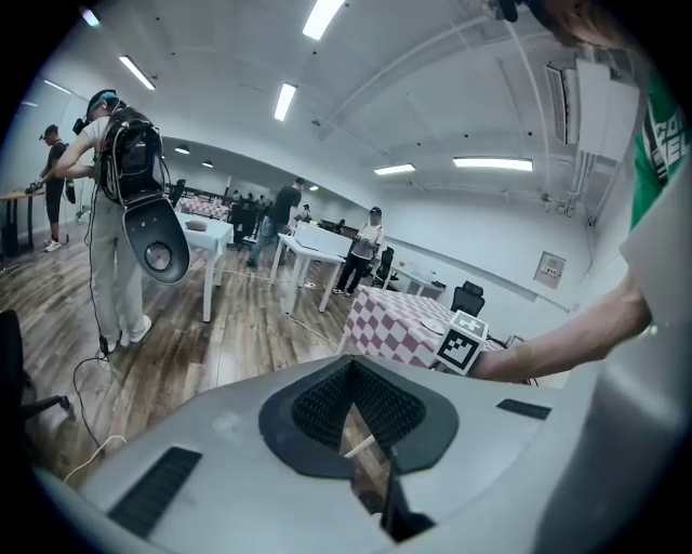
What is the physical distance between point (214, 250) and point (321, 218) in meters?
4.820

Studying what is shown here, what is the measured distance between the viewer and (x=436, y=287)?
10.580 ft

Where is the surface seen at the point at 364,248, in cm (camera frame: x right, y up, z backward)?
(24.4, 48.5, -274.4)

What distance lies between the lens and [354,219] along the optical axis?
594.0 cm

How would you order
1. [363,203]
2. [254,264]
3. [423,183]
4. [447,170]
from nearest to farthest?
[254,264] < [447,170] < [423,183] < [363,203]

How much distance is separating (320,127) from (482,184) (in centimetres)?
392.7

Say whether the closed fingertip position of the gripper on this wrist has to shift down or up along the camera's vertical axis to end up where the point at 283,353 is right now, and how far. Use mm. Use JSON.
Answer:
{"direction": "down", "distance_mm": 575}

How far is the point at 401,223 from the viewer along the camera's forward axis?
15.192 ft

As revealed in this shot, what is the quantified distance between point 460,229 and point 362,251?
2.394 meters

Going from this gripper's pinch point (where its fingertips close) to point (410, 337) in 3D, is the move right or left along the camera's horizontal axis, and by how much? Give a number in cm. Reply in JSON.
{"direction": "right", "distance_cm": 27.5}

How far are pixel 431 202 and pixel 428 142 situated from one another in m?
1.673

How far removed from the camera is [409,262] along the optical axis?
12.036 ft

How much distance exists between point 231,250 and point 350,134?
10.987ft

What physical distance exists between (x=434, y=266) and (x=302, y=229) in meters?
3.219

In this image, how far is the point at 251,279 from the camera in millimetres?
2148

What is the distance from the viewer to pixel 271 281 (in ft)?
7.379

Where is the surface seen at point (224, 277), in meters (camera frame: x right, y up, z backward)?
(-1.687, -0.010, -1.874)

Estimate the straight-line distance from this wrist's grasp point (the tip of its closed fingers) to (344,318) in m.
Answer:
2.119

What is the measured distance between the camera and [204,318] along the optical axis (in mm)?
1099

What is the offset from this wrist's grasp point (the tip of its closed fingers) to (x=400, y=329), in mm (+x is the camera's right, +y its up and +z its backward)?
(242, -211, -670)

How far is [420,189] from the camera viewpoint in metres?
4.220

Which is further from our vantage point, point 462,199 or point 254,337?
point 462,199

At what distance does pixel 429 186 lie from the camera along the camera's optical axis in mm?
3755

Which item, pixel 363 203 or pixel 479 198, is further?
pixel 363 203

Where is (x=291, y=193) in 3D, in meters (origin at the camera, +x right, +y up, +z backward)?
(-0.985, 1.397, -2.468)

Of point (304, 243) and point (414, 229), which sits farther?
point (414, 229)

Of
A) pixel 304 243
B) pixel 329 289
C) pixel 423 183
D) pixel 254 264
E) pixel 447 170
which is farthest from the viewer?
pixel 423 183
